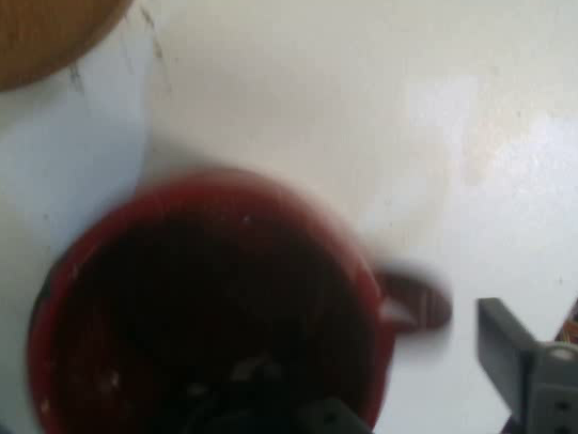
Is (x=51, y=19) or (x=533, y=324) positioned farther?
(x=533, y=324)

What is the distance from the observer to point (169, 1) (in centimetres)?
25.0

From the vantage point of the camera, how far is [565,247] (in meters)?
0.268

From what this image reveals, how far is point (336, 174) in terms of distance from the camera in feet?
0.858

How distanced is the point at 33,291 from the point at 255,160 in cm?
10.6

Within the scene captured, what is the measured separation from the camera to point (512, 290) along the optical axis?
270mm

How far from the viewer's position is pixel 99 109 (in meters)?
0.254

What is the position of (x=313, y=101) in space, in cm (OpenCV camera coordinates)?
(1.0, -4.6, 25.7)

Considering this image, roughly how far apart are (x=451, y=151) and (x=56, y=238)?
0.535 feet

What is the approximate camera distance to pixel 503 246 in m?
0.267

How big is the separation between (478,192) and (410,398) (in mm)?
91

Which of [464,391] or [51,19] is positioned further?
[464,391]

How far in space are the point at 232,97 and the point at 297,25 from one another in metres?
0.037

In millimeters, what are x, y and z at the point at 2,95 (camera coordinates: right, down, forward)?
(-111, -47, 252)

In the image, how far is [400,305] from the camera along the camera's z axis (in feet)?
0.886

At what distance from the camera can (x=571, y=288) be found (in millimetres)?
270

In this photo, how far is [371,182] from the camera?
0.860ft

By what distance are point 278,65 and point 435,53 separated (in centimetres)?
6.1

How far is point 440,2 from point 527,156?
0.070 meters

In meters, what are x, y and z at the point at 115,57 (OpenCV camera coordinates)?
(-0.067, -0.062, 0.252)
